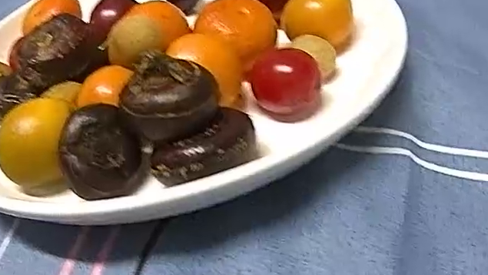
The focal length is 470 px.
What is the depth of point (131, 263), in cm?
17.0
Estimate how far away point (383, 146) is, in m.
0.207
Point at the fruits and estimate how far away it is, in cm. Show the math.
Location: (155, 67)
Endpoints: (125, 113), (213, 77)
Apparent size = sqrt((213 - 125)**2 + (113 - 77)**2) = 95 px
True size ~ 3.4 cm
Depth = focal length * true size / apparent size = 470 * 3.4 / 95 = 16.8 cm
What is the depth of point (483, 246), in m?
0.170
